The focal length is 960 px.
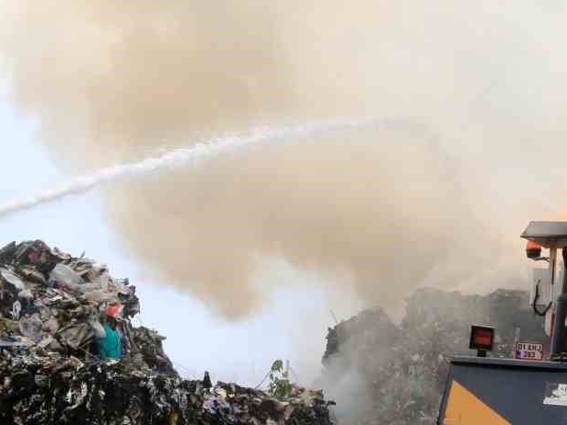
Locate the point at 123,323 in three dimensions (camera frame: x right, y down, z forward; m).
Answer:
(-1.71, 1.21, 10.43)

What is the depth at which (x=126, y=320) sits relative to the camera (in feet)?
34.8

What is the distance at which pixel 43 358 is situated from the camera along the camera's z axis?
6.67 metres

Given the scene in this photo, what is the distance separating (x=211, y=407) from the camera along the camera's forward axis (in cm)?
846

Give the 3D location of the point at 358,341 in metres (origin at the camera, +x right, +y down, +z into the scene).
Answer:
(1.76, 3.04, 22.33)

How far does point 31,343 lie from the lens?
8171mm

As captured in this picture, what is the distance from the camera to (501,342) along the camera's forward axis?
20532 millimetres

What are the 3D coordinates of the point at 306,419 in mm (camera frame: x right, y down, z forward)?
(256, 2247, 10287)

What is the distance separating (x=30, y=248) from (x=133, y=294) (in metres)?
1.30

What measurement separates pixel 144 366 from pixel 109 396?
10.0 feet

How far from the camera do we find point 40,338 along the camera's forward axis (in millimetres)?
8666

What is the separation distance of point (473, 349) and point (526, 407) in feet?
3.65

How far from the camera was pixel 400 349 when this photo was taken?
2140cm

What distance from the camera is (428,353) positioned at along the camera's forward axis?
68.4 ft

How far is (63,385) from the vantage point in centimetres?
623
